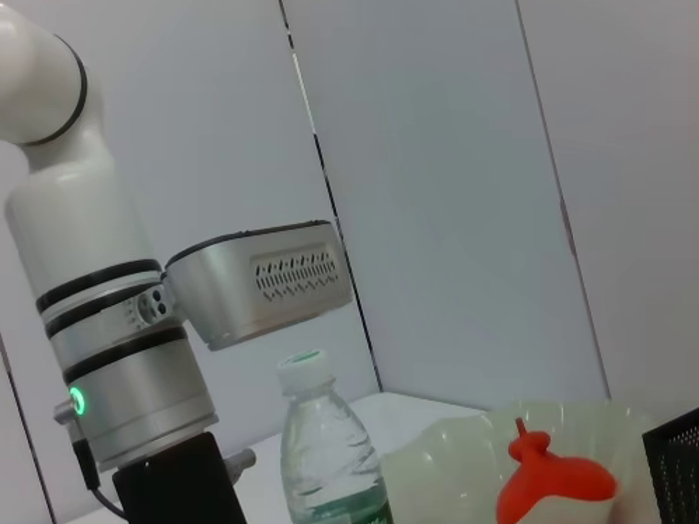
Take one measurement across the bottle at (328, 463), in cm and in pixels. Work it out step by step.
Physical span ≈ 5.8 cm
Opposite edges: (282, 475), (375, 453)
Apparent span = √((375 − 282)² + (475 − 453)²) = 96 px
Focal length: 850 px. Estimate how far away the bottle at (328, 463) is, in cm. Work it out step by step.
Depth = focal length × physical span ÷ apparent span = 850 × 5.8 ÷ 96 = 51.4 cm
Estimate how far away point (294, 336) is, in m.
1.035
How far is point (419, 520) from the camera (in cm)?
62.4
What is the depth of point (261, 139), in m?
1.024
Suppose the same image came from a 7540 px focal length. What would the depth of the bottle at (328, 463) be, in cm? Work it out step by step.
Depth = focal length × physical span ÷ apparent span = 7540 × 5.8 ÷ 96 = 455.5 cm
